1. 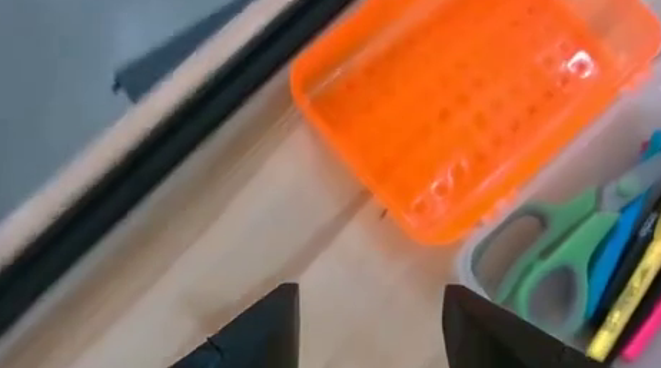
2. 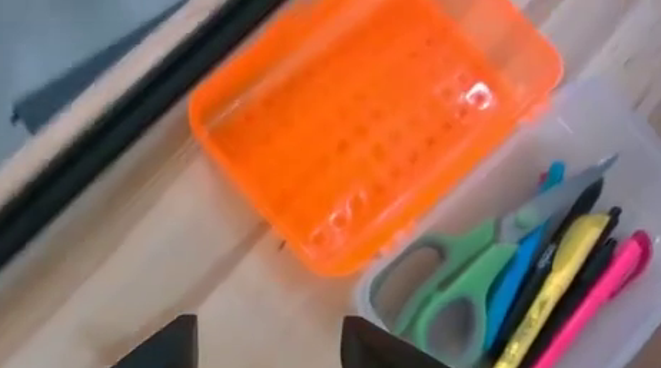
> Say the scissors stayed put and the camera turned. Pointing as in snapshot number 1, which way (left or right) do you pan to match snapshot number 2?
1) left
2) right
2
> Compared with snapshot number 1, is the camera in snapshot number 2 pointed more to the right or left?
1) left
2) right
2
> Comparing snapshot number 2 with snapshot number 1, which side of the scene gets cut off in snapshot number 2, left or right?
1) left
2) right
1
